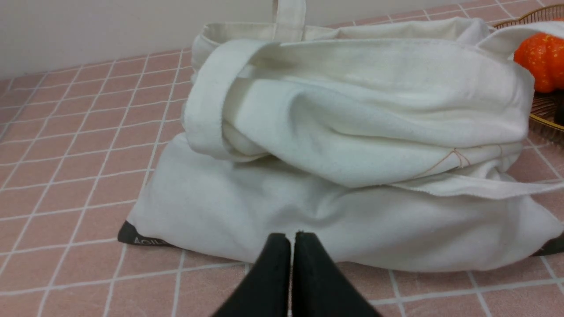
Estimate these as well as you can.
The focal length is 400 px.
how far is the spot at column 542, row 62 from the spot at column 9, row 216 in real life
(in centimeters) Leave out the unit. 45.7
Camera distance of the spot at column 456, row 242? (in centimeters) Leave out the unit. 21.7
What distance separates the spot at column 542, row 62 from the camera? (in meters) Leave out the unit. 0.322
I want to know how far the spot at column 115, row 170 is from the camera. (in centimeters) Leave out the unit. 36.8
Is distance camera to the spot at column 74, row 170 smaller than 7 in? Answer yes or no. no
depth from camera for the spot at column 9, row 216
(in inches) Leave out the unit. 13.2
